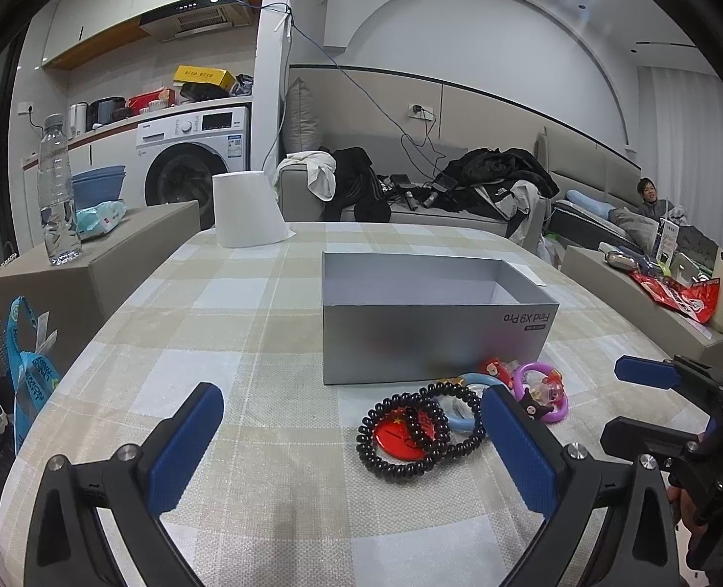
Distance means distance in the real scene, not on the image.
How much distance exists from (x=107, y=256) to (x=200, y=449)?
37.9 cm

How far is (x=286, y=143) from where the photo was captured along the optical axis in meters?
1.361

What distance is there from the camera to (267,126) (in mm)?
1204

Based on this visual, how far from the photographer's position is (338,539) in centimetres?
10.5

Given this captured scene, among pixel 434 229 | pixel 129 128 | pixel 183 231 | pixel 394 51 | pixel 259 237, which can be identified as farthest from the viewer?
pixel 394 51

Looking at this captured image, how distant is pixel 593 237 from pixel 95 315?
88.68 inches

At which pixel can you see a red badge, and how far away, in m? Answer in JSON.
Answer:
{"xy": [392, 437], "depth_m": 0.157}

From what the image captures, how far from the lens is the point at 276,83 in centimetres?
111.0

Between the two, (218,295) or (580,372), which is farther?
(218,295)

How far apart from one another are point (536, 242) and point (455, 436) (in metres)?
1.566

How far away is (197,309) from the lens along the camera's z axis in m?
0.277

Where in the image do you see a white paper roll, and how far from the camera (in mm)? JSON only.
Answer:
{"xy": [247, 210], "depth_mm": 438}

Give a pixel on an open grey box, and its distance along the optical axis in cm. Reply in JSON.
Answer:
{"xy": [436, 312], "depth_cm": 18.6}

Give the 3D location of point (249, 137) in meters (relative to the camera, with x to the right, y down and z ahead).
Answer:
(-0.517, -0.743, 1.216)

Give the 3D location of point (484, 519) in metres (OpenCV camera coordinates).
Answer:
(0.065, 0.115, 0.113)

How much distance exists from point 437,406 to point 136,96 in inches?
85.99

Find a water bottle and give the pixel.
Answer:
[59,190]

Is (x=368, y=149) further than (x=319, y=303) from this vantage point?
Yes

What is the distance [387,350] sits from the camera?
19.4 centimetres

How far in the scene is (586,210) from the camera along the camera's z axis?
1.659 m

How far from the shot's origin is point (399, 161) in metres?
1.696
